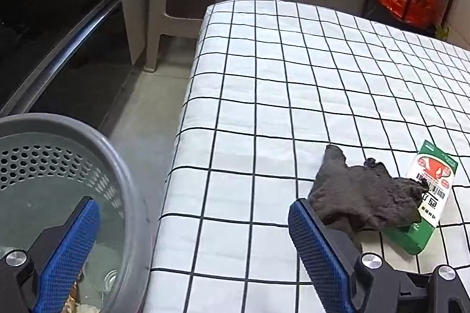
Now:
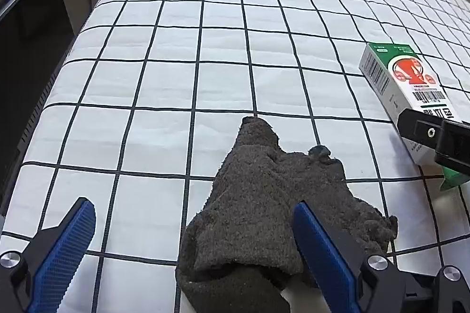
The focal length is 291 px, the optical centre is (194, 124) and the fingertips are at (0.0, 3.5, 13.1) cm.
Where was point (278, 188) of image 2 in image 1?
[351, 182]
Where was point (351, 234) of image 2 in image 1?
[394, 197]
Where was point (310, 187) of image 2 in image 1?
[367, 181]
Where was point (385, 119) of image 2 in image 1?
[406, 149]
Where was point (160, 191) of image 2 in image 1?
[282, 186]
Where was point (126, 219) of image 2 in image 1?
[263, 202]
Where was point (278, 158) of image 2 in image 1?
[347, 167]
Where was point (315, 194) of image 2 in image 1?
[370, 183]
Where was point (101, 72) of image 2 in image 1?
[226, 108]
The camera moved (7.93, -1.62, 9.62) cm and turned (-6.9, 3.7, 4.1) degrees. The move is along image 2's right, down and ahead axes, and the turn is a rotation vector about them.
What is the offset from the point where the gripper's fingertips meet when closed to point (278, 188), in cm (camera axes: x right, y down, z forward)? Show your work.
In image 1: (351, 182)
Lens distortion: too large to triangulate
Estimated depth ~ 12.0 cm
Right of the camera ~ 3.6 cm
Down from the camera ~ 2.8 cm
Offset = (right, down, depth) - fingertips = (3.6, 2.8, 12.0) - (0.0, 3.5, 13.1) = (3.6, -0.7, -1.1) cm
Between the fingers? maybe
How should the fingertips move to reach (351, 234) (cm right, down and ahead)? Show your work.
In image 1: (394, 197)
Lens distortion: too large to triangulate
Estimated depth ~ 11.4 cm
Right of the camera ~ 7.3 cm
Down from the camera ~ 5.1 cm
Offset = (right, down, depth) - fingertips = (7.3, 5.1, 11.4) - (0.0, 3.5, 13.1) = (7.3, 1.6, -1.7) cm
Between the fingers? no
